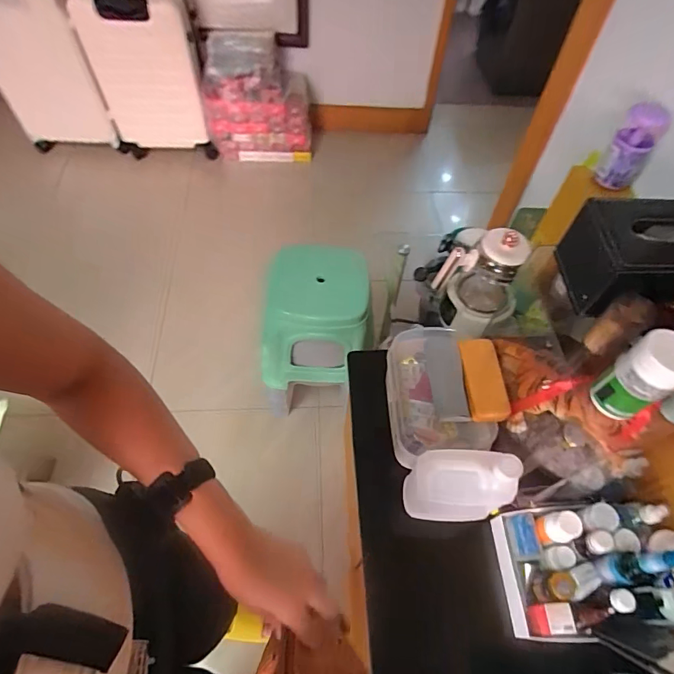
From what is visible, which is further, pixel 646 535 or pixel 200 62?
pixel 200 62

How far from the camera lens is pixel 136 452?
40.8 centimetres

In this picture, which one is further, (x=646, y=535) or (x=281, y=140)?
(x=281, y=140)

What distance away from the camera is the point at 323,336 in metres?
1.116

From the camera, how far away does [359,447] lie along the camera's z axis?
1079mm

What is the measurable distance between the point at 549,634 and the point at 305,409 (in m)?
0.978

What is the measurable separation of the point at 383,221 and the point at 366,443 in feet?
3.652

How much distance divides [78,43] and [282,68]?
785mm

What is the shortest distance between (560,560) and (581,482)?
14.2cm

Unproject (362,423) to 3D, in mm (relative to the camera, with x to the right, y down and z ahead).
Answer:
(65, 220, 1058)

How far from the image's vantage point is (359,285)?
3.629 feet

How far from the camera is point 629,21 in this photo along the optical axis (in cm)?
95.9

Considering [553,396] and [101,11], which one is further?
[101,11]

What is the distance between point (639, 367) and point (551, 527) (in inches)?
14.72

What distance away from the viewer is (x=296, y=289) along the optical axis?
1.123m

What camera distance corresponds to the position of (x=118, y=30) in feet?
5.392

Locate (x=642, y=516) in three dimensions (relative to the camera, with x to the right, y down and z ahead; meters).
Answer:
(0.522, 0.307, 0.687)

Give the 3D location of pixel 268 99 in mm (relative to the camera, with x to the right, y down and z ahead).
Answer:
(-282, -979, 1930)

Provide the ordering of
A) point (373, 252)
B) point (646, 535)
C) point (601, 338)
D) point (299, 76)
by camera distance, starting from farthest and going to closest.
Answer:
point (299, 76), point (373, 252), point (646, 535), point (601, 338)

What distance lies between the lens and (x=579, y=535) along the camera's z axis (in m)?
0.679

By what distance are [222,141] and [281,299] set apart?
1274 mm

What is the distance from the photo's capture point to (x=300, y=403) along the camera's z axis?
147.4cm

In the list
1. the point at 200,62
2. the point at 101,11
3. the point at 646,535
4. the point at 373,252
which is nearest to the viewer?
the point at 646,535
